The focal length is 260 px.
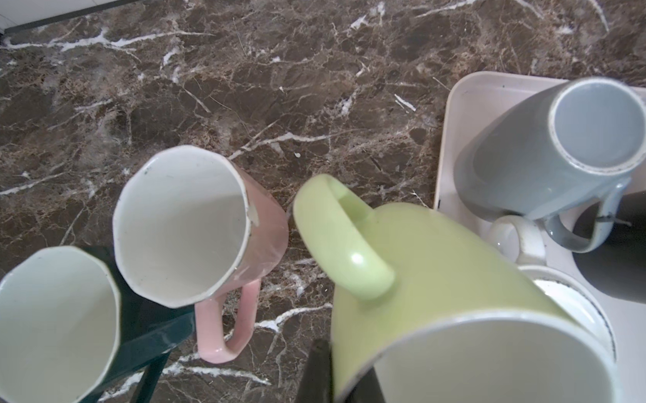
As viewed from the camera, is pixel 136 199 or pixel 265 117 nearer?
pixel 136 199

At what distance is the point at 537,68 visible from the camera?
0.802ft

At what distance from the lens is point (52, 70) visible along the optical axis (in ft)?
1.098

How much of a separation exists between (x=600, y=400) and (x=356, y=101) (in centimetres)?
25.3

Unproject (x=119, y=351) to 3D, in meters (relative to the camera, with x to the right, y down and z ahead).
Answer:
(-0.109, 0.076, 0.144)

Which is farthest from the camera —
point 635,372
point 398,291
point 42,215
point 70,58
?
point 70,58

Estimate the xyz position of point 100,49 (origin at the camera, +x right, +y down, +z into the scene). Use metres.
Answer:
(-0.266, -0.171, 0.329)

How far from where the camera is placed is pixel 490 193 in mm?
185

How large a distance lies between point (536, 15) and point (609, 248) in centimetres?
22.3

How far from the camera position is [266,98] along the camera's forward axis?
28.3 cm

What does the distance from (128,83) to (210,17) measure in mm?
119

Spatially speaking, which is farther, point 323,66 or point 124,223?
point 323,66

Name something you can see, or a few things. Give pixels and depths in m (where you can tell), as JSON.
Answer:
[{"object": "light green mug", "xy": [431, 263], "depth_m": 0.073}, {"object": "dark green mug", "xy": [50, 327], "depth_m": 0.152}, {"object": "pink mug", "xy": [194, 223]}]

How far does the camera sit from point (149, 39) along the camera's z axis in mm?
321

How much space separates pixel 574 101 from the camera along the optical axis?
134mm

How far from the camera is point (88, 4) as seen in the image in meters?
0.364

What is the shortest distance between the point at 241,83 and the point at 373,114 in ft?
0.486

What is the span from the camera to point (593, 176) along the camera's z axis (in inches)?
4.97
